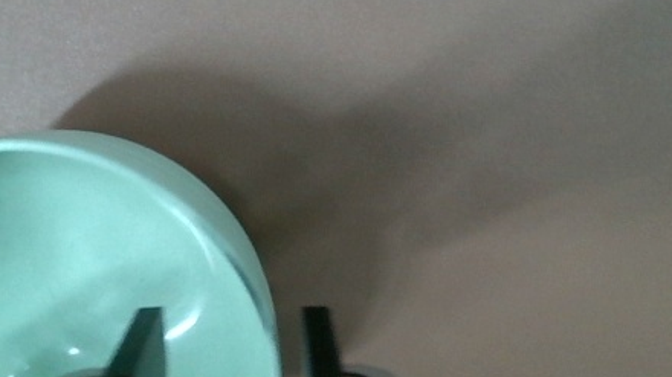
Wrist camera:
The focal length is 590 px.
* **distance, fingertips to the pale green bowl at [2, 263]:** 77mm
